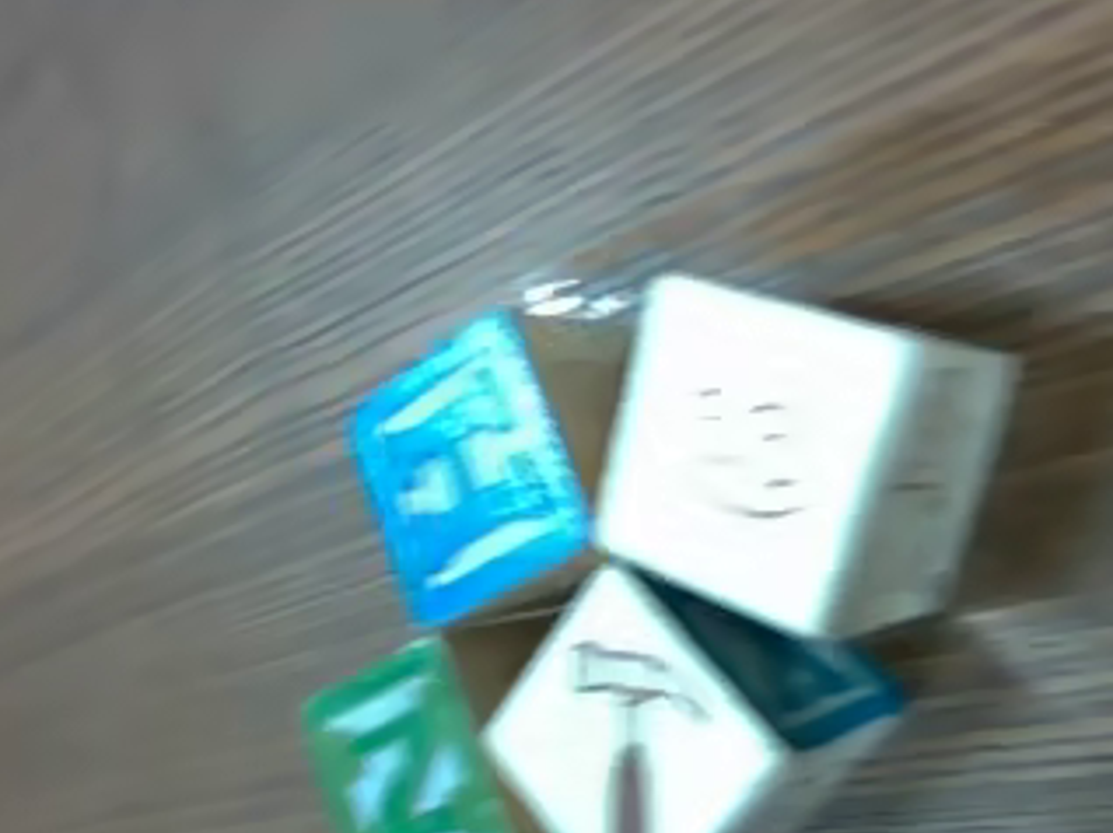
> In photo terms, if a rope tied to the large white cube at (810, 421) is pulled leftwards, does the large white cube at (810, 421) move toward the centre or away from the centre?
toward the centre
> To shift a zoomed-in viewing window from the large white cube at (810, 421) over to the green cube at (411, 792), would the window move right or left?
left
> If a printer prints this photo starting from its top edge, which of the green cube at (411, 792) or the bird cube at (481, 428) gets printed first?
the bird cube
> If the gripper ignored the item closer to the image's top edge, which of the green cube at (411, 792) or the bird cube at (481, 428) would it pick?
the green cube
